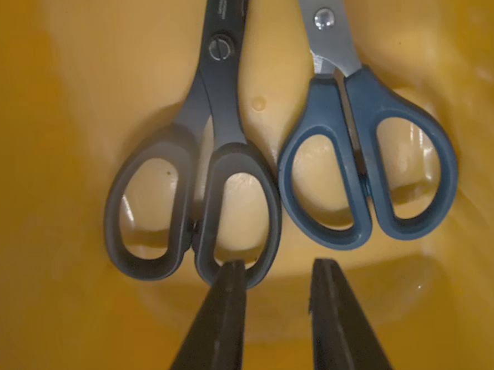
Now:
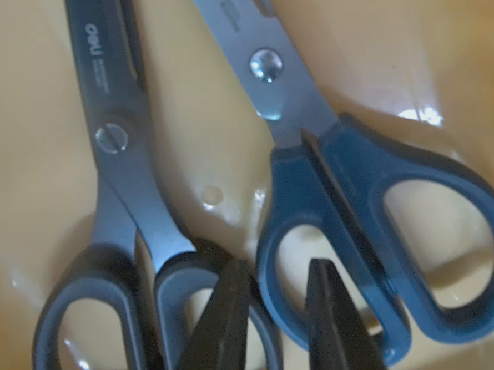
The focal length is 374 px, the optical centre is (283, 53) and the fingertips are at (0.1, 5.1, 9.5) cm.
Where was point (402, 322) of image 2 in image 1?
[369, 217]
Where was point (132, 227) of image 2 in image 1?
[208, 115]
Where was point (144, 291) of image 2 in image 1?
[201, 160]
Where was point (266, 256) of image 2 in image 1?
[292, 147]
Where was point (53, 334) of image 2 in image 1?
[127, 180]
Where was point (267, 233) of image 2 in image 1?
[293, 135]
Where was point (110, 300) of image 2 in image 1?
[176, 164]
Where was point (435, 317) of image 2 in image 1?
[391, 218]
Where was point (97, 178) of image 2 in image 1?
[193, 77]
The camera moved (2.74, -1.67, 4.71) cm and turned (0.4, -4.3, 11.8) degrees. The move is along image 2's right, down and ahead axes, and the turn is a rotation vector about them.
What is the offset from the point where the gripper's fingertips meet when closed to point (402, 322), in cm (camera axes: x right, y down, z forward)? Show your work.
Same point in image 1: (369, 217)
Lens distortion: small
Corrected for the turn = (369, 217) rotated by (-0.4, 4.3, -11.8) degrees = (432, 199)
Parallax in y = 199 - 322 = -123 px
Pixels from centre = 199 - 53 = 146 px
Depth = (focal length * move down - pixels from centre * move ahead) / parallax = (374 * (-1.67) - 146 * 4.71) / (-123) = (-624.58 - 687.66) / (-123) = -1312.24 / (-123) = 10.7 cm
Right of the camera: about 3.4 cm
Down from the camera: about 7.2 cm
From the fingertips = (right, down, depth) - fingertips = (3.4, 7.2, 10.7) - (0.1, 5.1, 9.5) = (3.3, 2.1, 1.2) cm
Between the fingers? no
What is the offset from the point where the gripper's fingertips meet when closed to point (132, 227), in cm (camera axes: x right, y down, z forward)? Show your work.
Same point in image 1: (208, 115)
Lens distortion: small
Corrected for the turn = (208, 115) rotated by (-0.4, 4.3, -11.8) degrees = (251, 128)
Parallax in x = 251 - 132 = 119 px
Pixels from centre = 251 - 283 = -32 px
Depth = (focal length * move right - pixels from centre * move ahead) / parallax = (374 * 2.74 - (-32) * 4.71) / 119 = (1024.76 - (-150.72)) / 119 = 1175.48 / 119 = 9.9 cm
Right of the camera: about -4.0 cm
Down from the camera: about 4.3 cm
From the fingertips = (right, down, depth) - fingertips = (-4.0, 4.3, 9.9) - (0.1, 5.1, 9.5) = (-4.1, -0.8, 0.4) cm
Between the fingers? maybe
